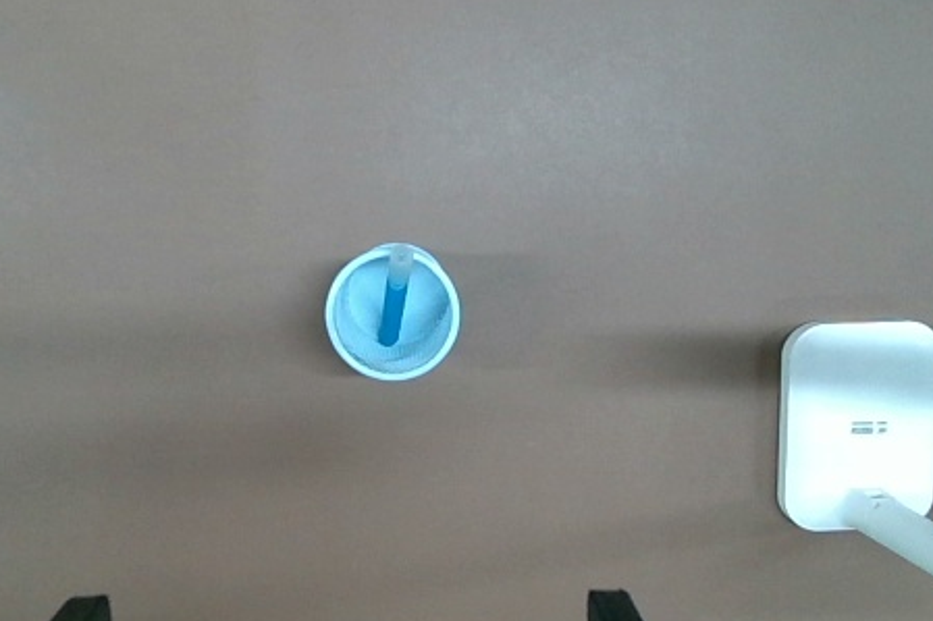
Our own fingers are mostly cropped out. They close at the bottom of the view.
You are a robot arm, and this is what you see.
(1) How far are you from the blue cup at 393,314? Measure from the fingertips.
Solution: 44.8 cm
